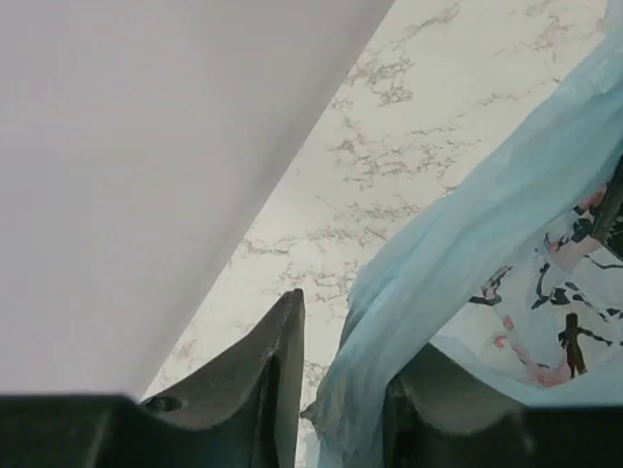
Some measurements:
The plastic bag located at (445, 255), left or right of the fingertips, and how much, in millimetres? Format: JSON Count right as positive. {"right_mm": 23}
